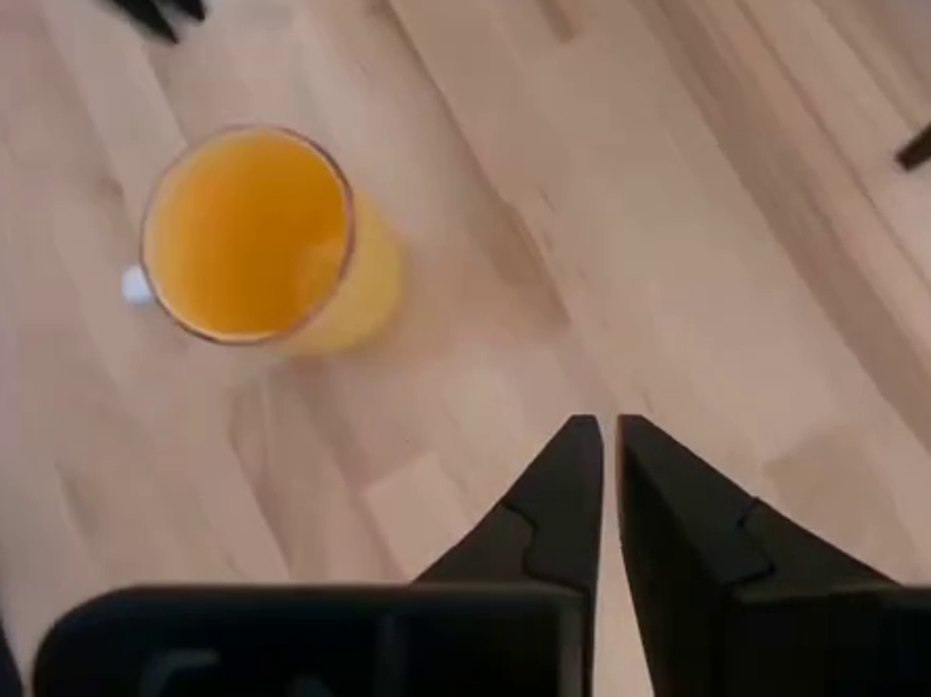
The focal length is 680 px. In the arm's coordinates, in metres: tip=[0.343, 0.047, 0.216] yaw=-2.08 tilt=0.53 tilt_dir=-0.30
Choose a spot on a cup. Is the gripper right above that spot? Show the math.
Cup: pixel (233, 195)
Where the gripper would land: (632, 439)
Gap right in the image: about -0.168 m
Gap up in the image: about 0.102 m
Image right, in the arm's axes = (cos(yaw), sin(yaw)) = (cos(-2.08), sin(-2.08)) = (-0.487, -0.873)
Image up, in the arm's axes = (-sin(yaw), cos(yaw)) = (0.873, -0.487)
Move = gap right * image right + gap up * image up = -0.168 * (-0.487, -0.873) + 0.102 * (0.873, -0.487) = (0.171, 0.097) m
Goal = tip + move = (0.343, 0.047) + (0.171, 0.097) = (0.514, 0.144) m
Length of the move = sqrt(0.171^2 + 0.097^2) = 0.197 m
Lined up (within 0.02 m)? 0.197 >= 0.02, so no
